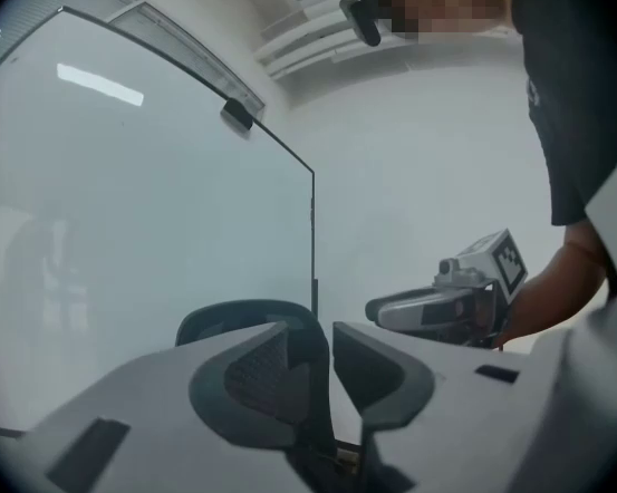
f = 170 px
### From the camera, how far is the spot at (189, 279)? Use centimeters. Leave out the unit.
33.9

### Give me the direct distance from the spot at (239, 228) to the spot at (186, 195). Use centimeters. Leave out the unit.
17.0

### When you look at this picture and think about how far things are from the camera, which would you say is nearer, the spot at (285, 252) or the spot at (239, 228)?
spot at (239, 228)

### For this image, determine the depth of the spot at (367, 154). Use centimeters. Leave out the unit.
92.6

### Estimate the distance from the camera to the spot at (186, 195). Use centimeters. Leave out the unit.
33.8

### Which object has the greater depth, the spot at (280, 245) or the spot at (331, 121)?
spot at (331, 121)

